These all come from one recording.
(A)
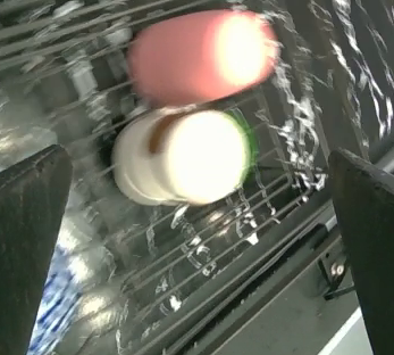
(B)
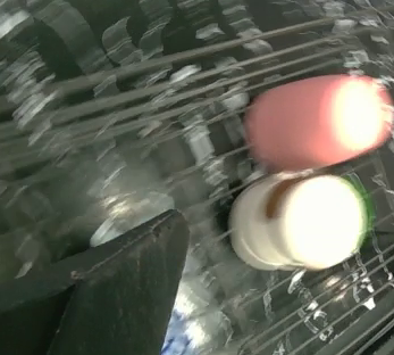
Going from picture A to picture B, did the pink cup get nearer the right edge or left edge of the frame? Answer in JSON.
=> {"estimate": "right edge"}
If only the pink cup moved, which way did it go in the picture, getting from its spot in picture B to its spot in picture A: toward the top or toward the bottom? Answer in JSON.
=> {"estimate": "toward the top"}
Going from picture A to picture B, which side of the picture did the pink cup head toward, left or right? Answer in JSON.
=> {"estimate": "right"}
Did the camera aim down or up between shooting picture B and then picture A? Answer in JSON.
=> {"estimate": "down"}
